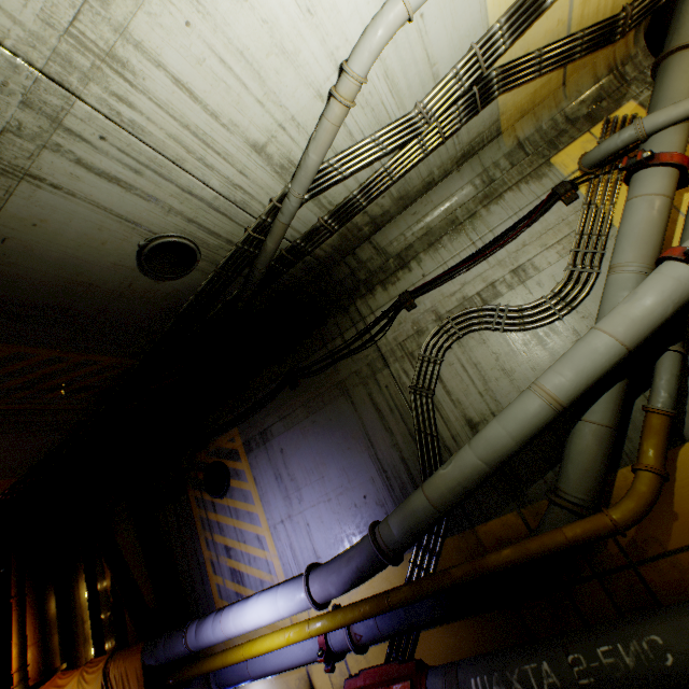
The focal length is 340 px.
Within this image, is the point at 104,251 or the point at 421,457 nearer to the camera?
the point at 104,251

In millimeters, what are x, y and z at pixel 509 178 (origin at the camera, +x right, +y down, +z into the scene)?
(2878, -2897, 6000)

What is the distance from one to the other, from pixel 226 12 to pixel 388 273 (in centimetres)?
450

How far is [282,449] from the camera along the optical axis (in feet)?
24.1

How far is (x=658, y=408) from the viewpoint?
4.03 meters

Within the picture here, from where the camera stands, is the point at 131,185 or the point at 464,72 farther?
the point at 464,72

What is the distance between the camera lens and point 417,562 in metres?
5.65

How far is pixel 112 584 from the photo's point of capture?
9.09 meters

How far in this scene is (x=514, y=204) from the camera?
5.90 m

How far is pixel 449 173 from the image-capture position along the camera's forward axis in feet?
19.9

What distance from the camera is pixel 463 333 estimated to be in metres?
5.88

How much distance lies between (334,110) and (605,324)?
4039 millimetres

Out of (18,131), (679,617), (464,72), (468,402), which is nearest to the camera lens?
(18,131)

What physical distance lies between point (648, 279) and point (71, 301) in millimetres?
7563

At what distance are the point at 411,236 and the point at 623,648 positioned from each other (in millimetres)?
6298

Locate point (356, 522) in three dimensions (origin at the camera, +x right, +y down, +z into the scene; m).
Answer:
(0.23, 3.27, 6.32)

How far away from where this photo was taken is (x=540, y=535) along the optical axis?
416 centimetres

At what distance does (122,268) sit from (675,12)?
27.0 feet

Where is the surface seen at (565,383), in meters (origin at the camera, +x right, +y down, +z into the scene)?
(2.63, 0.47, 4.10)

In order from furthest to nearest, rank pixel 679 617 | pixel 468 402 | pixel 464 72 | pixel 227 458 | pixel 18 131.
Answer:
pixel 227 458 > pixel 468 402 > pixel 464 72 > pixel 679 617 > pixel 18 131

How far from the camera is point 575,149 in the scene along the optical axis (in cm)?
558

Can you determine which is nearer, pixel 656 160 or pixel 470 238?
pixel 656 160

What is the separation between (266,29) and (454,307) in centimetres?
455
